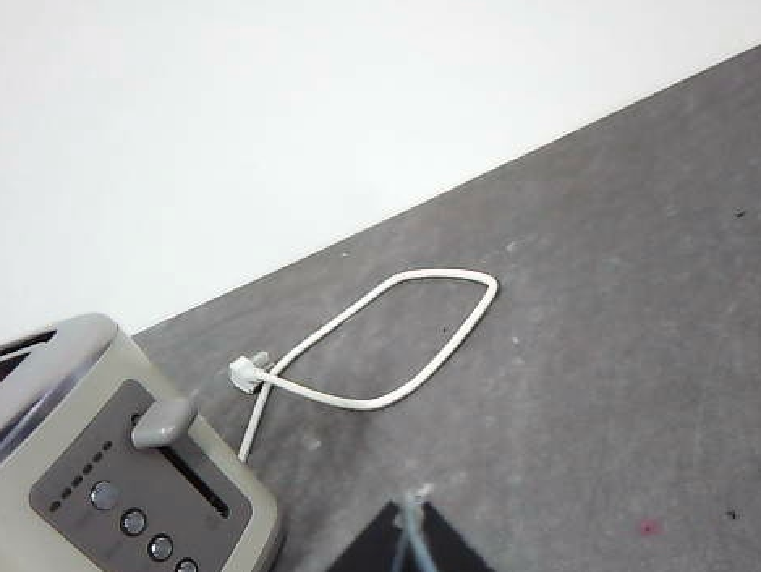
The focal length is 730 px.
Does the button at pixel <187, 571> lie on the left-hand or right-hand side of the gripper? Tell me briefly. Left, no doubt.
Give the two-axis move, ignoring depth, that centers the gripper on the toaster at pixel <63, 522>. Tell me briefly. 16.1 cm left and 11.1 cm down, then it's aligned.
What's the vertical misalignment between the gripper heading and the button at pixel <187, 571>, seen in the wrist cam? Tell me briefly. Just 16.1 cm down.
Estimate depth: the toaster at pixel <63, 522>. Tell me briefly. Around 33.3 cm.
